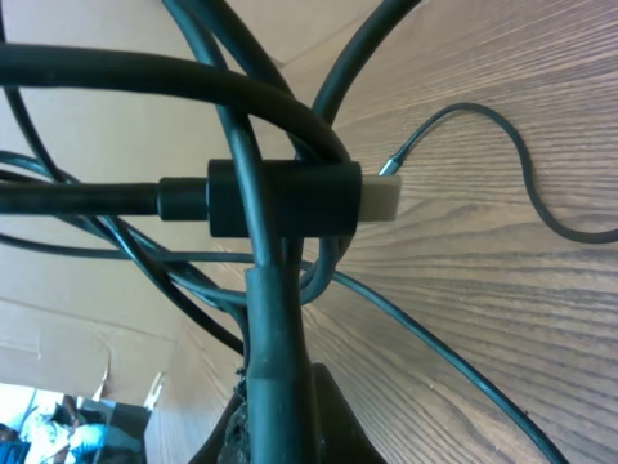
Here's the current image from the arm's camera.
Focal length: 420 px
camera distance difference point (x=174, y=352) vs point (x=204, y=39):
76.6 centimetres
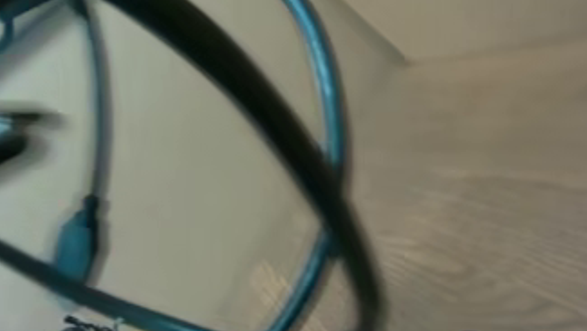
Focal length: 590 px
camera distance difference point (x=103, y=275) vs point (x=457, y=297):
39.2 centimetres
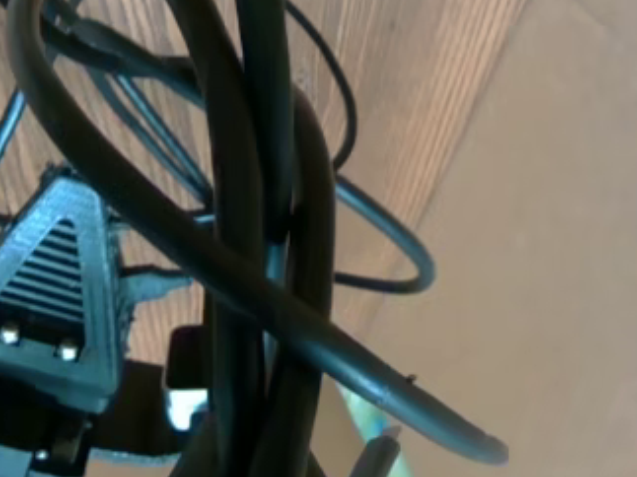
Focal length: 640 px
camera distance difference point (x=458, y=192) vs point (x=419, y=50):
16.1 centimetres
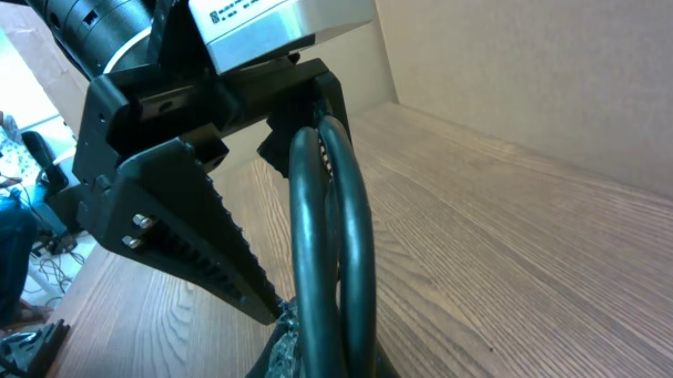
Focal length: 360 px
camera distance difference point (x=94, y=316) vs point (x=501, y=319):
23.2 centimetres
